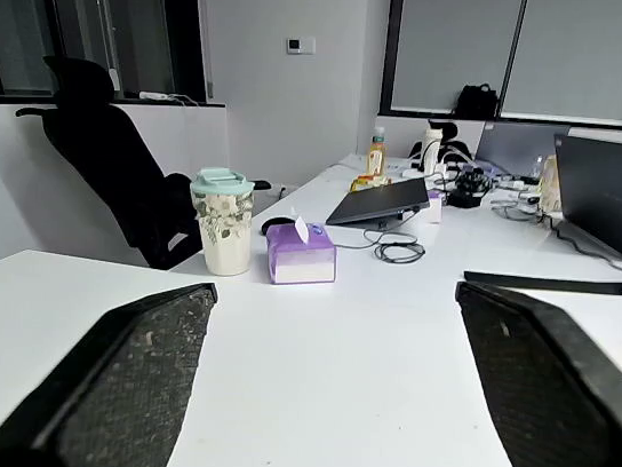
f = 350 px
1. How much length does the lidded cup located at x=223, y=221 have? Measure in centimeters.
15.9
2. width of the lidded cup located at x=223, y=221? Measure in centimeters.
7.2
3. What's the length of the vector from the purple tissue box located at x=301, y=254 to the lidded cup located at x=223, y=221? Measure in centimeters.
12.1
